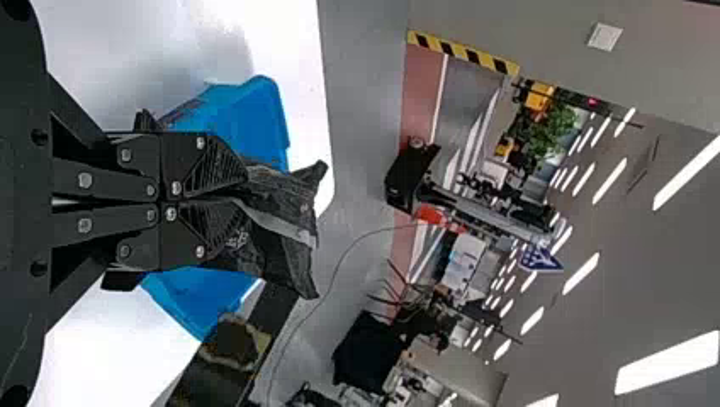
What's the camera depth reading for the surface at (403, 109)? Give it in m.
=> The range from the camera to the surface at (403, 109) is 3.15 m.
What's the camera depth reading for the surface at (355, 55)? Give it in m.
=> The range from the camera to the surface at (355, 55) is 2.16 m.
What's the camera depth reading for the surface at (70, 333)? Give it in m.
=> The range from the camera to the surface at (70, 333) is 0.40 m.
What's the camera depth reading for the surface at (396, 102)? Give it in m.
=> The range from the camera to the surface at (396, 102) is 2.95 m.
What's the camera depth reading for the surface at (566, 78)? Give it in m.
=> The range from the camera to the surface at (566, 78) is 2.19 m.
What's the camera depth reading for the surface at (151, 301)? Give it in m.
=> The range from the camera to the surface at (151, 301) is 0.49 m.
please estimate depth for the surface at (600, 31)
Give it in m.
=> The depth at the surface at (600, 31) is 1.93 m.
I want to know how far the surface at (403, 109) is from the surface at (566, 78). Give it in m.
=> The distance of the surface at (403, 109) from the surface at (566, 78) is about 1.30 m.
